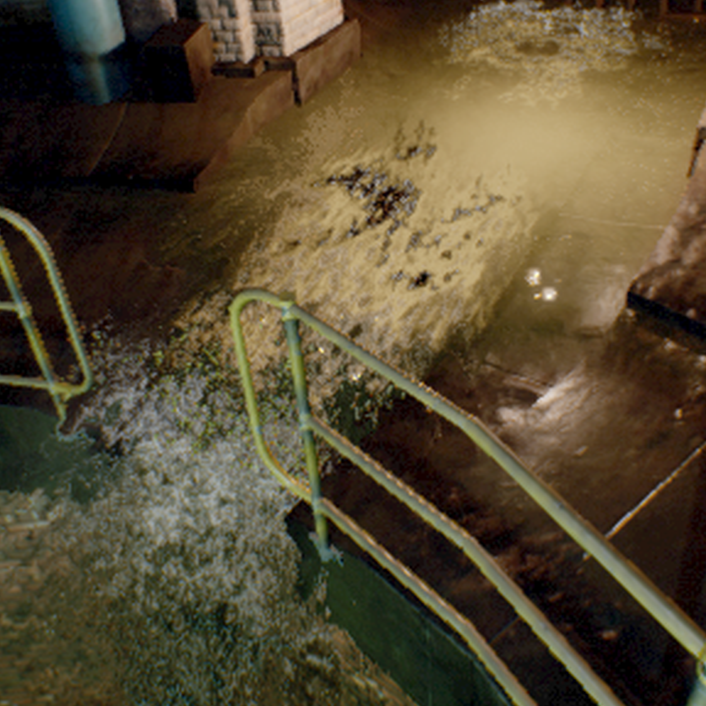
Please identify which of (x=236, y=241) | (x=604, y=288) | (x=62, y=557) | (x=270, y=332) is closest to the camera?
(x=604, y=288)

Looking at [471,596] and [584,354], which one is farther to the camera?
[584,354]

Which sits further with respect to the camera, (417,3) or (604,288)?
(417,3)

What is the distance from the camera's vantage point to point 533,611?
221cm

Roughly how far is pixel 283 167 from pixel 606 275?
244cm

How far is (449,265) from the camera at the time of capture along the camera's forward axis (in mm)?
4816

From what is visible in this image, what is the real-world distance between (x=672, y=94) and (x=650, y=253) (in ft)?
8.27

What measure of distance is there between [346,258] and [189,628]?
9.29 feet

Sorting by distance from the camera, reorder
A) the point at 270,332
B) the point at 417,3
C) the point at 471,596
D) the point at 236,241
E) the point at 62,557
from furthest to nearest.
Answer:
the point at 417,3
the point at 62,557
the point at 236,241
the point at 270,332
the point at 471,596

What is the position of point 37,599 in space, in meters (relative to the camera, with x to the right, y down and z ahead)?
(-2.18, 1.65, 5.79)

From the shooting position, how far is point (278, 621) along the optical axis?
5160 millimetres

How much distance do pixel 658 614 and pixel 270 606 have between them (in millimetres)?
3721

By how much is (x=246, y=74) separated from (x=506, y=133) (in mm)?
2106

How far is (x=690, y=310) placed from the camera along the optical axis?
3906 mm

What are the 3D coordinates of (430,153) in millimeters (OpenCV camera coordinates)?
(597, -1558, 5857)

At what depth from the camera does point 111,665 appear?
21.2ft

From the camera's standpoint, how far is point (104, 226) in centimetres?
504

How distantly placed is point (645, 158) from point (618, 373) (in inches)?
88.6

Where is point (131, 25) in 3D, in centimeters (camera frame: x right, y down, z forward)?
(-173, -257, 581)

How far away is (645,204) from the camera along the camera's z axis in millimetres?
4865

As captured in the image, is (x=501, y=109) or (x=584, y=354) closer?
(x=584, y=354)

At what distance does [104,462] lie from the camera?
13.1 ft

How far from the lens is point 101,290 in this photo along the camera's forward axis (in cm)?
455
